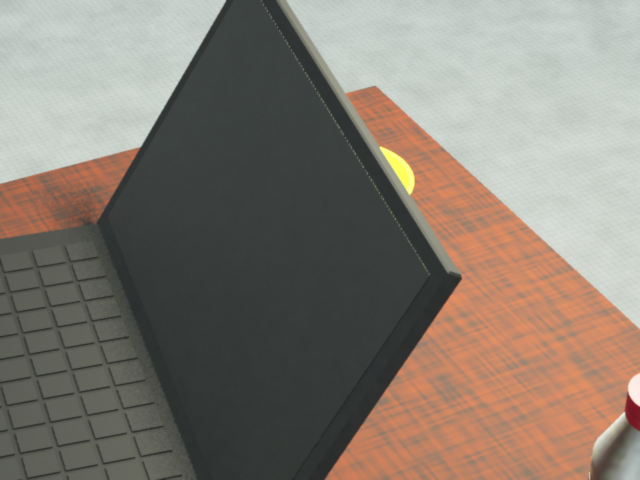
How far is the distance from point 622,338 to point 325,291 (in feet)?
0.78

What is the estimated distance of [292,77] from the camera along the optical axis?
0.95 meters

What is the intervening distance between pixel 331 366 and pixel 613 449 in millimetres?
132

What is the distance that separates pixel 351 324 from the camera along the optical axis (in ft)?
2.77

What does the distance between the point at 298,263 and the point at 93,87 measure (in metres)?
1.56

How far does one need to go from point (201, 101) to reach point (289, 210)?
13.6cm

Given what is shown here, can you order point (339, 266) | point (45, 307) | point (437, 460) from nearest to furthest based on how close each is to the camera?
point (339, 266), point (437, 460), point (45, 307)

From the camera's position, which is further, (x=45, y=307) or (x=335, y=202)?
(x=45, y=307)

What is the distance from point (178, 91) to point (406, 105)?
135.8 centimetres

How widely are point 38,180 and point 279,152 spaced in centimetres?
26.0

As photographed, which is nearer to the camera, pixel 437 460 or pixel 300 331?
pixel 300 331

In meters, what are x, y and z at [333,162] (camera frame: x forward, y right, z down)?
(0.897, 0.006, -0.037)

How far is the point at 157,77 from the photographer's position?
243.8cm

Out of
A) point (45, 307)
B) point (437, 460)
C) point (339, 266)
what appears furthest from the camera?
point (45, 307)

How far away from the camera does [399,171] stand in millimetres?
1143

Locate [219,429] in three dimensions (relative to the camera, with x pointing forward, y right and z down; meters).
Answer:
(0.915, -0.049, 0.093)

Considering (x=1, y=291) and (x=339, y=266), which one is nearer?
(x=339, y=266)

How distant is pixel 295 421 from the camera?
861mm

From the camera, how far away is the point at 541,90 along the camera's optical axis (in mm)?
2437

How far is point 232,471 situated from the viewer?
2.934ft

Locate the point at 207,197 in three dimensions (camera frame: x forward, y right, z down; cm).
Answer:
(99.2, -6.0, -2.3)

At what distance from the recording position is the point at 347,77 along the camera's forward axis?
245.1 centimetres

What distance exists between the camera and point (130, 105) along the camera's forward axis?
2379 millimetres
